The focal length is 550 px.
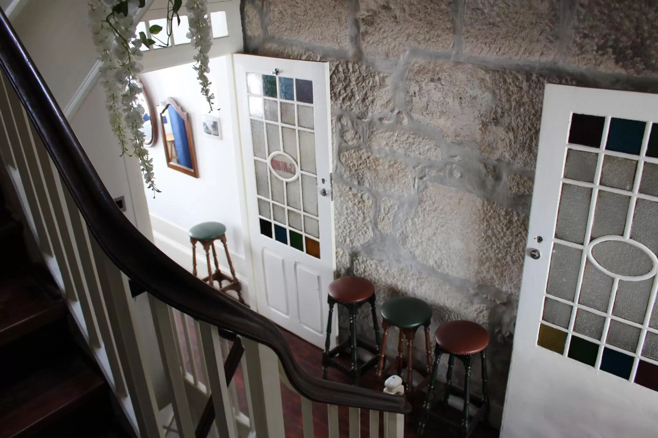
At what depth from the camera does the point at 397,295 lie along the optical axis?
3627 millimetres

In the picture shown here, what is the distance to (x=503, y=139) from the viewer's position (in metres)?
2.79

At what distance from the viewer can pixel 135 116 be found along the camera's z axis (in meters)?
1.83

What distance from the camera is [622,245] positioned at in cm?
250

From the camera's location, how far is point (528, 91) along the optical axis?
263cm

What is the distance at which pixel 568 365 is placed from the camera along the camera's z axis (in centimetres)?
283

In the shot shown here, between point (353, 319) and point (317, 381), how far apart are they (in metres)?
2.02

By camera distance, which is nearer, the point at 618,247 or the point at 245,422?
the point at 618,247

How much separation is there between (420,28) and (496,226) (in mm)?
1137

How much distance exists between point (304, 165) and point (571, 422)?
86.0 inches

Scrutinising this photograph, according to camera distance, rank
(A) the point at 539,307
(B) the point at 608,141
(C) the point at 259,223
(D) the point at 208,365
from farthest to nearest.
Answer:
(C) the point at 259,223
(A) the point at 539,307
(B) the point at 608,141
(D) the point at 208,365

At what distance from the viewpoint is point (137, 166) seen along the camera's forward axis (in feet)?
9.70

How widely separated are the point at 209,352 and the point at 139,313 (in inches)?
81.6

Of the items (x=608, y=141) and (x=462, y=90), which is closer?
(x=608, y=141)

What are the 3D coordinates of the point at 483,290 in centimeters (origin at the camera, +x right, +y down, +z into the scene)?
(90, 41, 318)

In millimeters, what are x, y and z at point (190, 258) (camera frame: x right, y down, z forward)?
(-1352, 388, 5363)

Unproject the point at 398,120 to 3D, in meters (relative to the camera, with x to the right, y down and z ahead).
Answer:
(0.40, -0.57, 3.18)

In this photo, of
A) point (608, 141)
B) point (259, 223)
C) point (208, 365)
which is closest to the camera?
point (208, 365)

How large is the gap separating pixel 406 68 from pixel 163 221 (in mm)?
3418

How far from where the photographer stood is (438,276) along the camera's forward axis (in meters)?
3.36

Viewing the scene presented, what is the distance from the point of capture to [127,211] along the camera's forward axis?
2.98 meters

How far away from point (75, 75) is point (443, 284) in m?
2.29

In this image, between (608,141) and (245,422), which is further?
(245,422)
